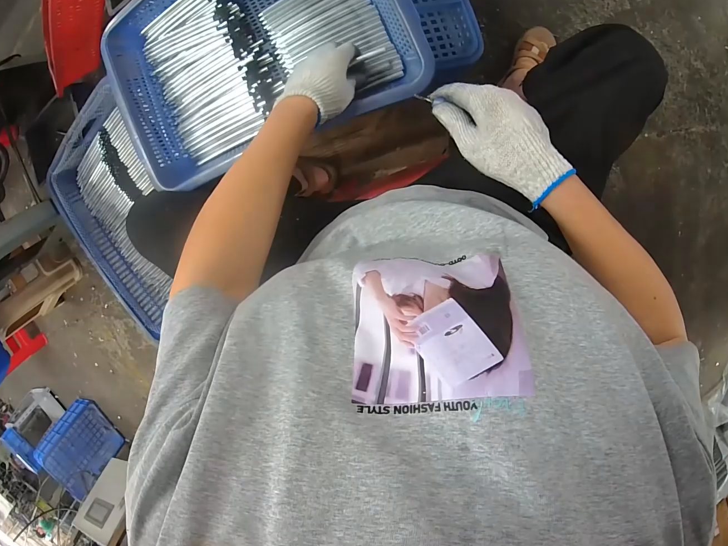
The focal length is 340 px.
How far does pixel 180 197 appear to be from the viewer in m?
0.451

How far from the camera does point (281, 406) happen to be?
6.45 inches

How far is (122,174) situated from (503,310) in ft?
2.911

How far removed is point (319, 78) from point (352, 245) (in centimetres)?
18.5

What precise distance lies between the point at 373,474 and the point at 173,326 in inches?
7.20

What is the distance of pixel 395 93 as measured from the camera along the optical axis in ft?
1.155

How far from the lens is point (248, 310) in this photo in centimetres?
20.5

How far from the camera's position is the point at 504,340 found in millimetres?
154

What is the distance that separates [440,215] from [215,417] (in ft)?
0.702

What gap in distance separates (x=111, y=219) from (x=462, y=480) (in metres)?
0.996

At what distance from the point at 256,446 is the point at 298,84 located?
0.340m

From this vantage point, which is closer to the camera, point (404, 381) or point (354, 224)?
point (404, 381)

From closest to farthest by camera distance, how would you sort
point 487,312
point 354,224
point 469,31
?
point 487,312 < point 354,224 < point 469,31

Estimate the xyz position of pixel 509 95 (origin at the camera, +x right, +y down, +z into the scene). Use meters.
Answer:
(0.119, -0.144, 0.232)

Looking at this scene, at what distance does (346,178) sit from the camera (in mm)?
750

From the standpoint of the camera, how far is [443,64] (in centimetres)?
44.7

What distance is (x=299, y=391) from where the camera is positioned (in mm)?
165

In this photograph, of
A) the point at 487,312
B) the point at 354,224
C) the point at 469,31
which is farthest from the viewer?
the point at 469,31

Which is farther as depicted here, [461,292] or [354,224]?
[354,224]

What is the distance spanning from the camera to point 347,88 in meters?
0.351

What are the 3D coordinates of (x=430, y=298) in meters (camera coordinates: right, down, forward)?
(0.035, 0.013, 0.179)

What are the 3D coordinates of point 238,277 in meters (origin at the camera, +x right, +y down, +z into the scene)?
(-0.112, 0.003, 0.294)
